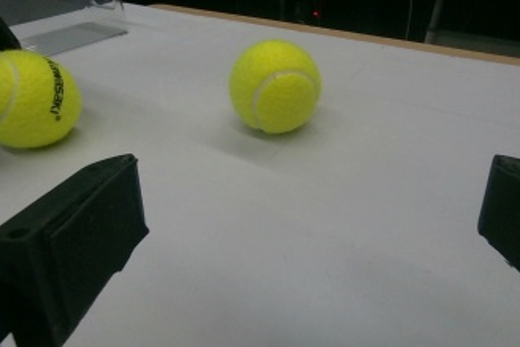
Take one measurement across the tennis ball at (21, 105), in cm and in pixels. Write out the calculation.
Real size ≈ 6.2 cm
Edges: (21, 51), (21, 146)
Apparent size = 146 - 51 = 95 px
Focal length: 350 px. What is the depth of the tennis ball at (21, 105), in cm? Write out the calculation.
Depth = focal length * real size / apparent size = 350 * 6.2 / 95 = 22.8 cm
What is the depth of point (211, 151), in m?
0.246
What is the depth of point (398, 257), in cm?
17.2
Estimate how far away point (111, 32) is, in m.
0.453
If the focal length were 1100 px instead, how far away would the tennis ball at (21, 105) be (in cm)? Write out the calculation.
Depth = focal length * real size / apparent size = 1100 * 6.2 / 95 = 71.8 cm
